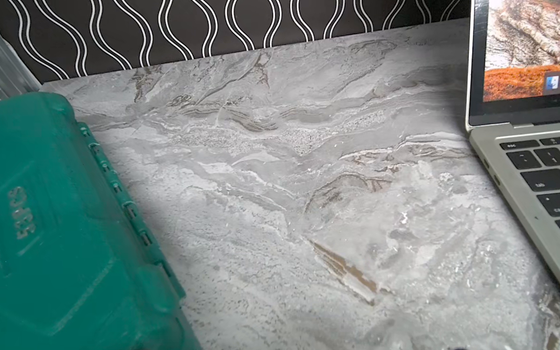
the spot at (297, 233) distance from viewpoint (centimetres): 19.2
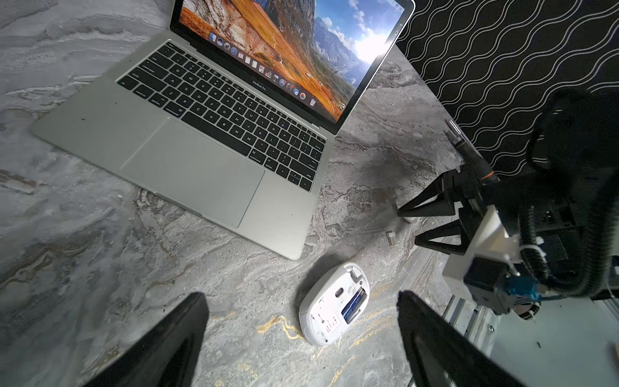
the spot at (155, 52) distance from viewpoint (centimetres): 30.1
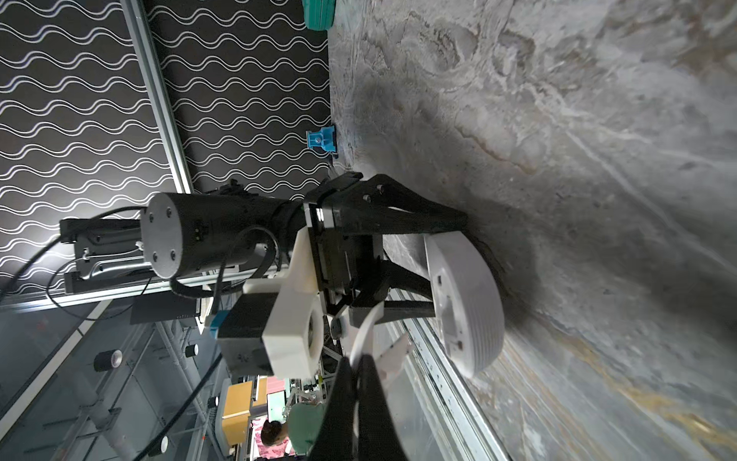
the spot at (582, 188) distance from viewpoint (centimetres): 10.2
